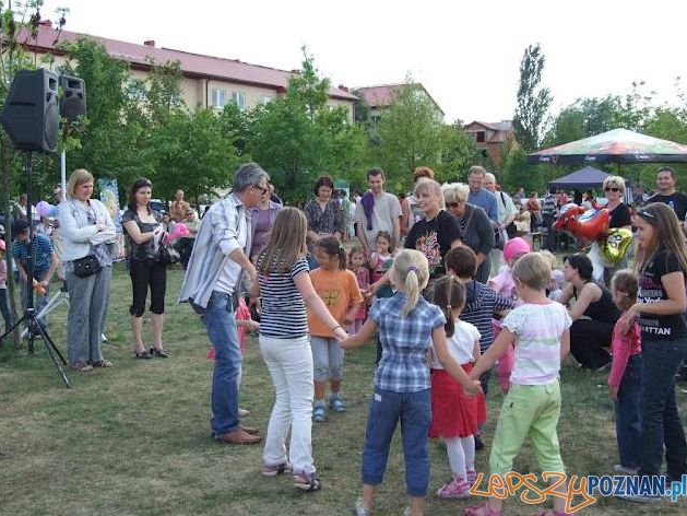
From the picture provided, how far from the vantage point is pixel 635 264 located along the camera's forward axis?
13.9 feet

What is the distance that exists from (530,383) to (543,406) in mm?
146

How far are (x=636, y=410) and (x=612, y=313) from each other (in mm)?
2724

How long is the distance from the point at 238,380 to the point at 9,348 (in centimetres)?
438

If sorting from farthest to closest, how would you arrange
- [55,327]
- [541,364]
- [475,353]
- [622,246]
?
1. [55,327]
2. [622,246]
3. [475,353]
4. [541,364]

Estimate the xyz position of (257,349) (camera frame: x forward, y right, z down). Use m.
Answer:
(8.12, -0.99, 1.05)

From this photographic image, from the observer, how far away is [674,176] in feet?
26.4

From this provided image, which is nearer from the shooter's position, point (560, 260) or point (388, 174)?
point (560, 260)

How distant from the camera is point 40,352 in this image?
314 inches

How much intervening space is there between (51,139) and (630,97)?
39.1m

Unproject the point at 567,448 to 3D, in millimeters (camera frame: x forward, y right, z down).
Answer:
(4962, 1578, 1343)

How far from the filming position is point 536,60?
2830 inches

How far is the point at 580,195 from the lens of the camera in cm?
2593

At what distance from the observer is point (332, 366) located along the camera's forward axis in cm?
573

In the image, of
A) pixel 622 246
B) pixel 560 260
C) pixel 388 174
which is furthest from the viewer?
pixel 388 174

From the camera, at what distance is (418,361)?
3727 mm

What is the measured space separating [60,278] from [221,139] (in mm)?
13172

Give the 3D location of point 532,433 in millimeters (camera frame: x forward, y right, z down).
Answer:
(3850, 1033, 959)

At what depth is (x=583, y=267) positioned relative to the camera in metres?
6.17

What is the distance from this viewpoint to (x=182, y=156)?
25.0 m

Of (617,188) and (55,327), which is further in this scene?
(55,327)

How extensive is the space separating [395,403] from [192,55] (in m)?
58.9
